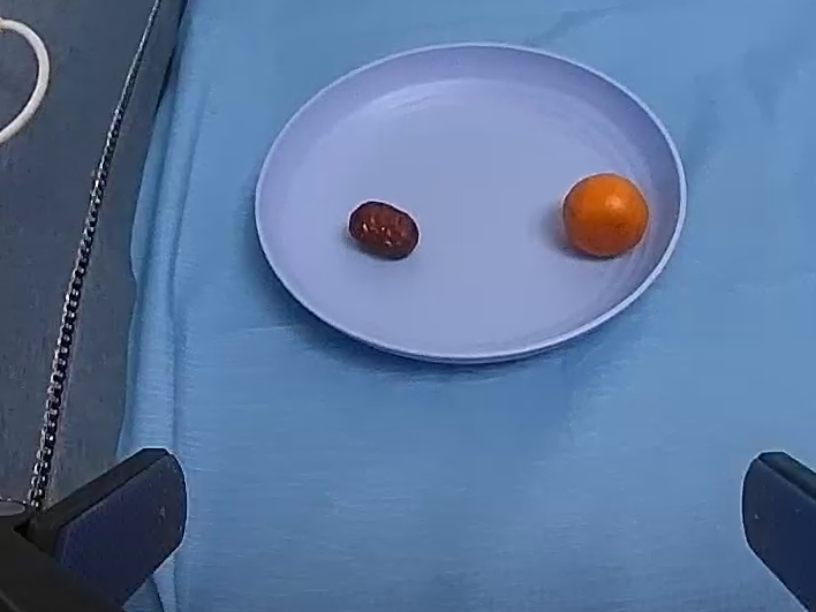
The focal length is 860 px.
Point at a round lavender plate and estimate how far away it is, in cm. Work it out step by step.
Position in the image: (473, 140)
Edge pixels: (255, 203), (685, 203)
Size in the image = 685 - 255 = 430 px
Real size ~ 19.9 cm
Distance = focal length * real size / size in the image = 860 * 19.9 / 430 = 39.8 cm
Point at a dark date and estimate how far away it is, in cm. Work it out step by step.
Position in the image: (383, 227)
Edge pixels: (351, 214), (416, 246)
Size in the image = sqrt((416 - 351)**2 + (246 - 214)**2) = 72 px
Real size ~ 3.4 cm
Distance = focal length * real size / size in the image = 860 * 3.4 / 72 = 40.6 cm
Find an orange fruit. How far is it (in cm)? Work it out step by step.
Position in the image: (601, 212)
Edge pixels: (563, 215), (648, 215)
Size in the image = 648 - 563 = 85 px
Real size ~ 3.8 cm
Distance = focal length * real size / size in the image = 860 * 3.8 / 85 = 38.4 cm
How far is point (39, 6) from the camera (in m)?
0.351
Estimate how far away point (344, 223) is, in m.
0.405
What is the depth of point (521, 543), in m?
0.311
